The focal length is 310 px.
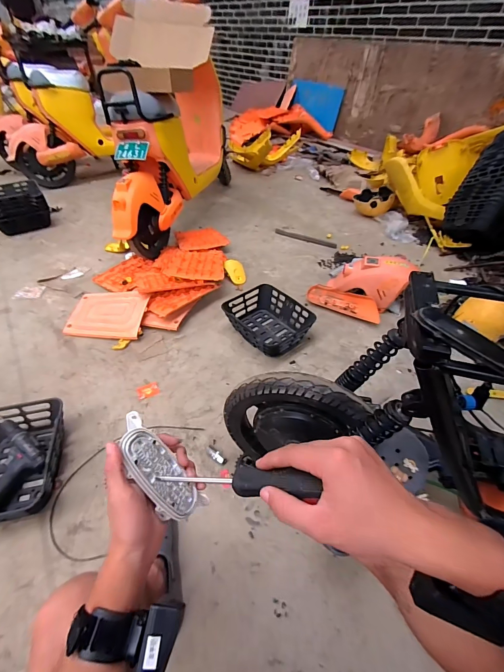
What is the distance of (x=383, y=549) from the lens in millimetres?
228

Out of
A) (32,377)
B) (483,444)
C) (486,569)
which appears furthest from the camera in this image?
(32,377)

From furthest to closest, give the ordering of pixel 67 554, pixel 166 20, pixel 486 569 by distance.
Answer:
pixel 166 20 > pixel 67 554 > pixel 486 569

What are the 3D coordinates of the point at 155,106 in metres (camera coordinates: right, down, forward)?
(-0.435, -1.039, 1.413)

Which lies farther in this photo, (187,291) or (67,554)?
(187,291)

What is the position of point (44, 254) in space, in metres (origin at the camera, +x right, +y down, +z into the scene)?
(-1.160, -0.457, 1.746)

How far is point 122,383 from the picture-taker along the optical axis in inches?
44.20

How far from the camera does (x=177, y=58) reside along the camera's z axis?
163.5 cm

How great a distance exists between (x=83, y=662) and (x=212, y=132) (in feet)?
7.83

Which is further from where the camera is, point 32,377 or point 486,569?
point 32,377

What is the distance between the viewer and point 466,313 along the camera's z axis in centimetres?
137.1

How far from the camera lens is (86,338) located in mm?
1273

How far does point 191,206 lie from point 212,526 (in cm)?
212.3

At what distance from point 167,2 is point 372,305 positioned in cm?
177.4

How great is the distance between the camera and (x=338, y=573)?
0.70 m

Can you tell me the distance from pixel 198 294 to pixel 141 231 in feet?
1.55

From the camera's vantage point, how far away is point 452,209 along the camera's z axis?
1.75 metres

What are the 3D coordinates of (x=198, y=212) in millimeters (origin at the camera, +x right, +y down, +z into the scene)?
(-378, -876, 2218)

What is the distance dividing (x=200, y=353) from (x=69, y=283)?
0.83 meters

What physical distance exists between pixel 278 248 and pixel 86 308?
1.10 metres

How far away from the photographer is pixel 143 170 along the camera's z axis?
1.55 m

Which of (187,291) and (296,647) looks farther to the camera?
(187,291)

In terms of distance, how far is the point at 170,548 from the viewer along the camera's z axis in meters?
0.73
